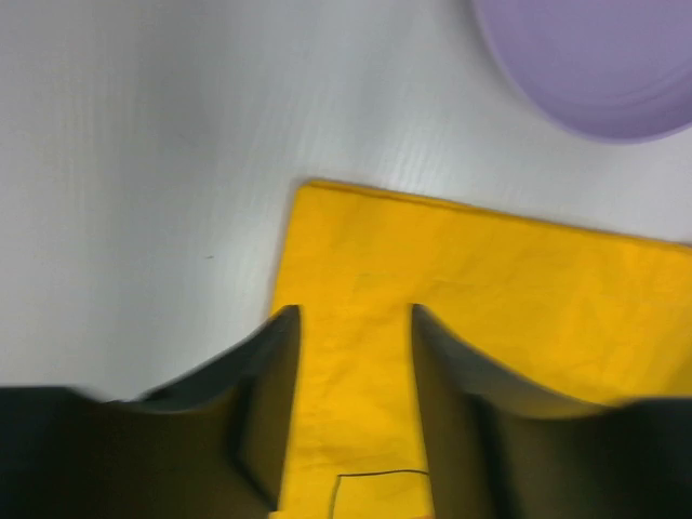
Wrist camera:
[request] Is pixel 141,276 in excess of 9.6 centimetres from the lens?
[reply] yes
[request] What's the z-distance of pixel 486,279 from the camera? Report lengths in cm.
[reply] 26 centimetres
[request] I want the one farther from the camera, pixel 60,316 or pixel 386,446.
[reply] pixel 386,446
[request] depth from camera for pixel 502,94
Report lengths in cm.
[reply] 21 centimetres
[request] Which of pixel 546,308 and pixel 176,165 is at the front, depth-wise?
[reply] pixel 176,165
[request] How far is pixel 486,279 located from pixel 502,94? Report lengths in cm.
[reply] 11 centimetres
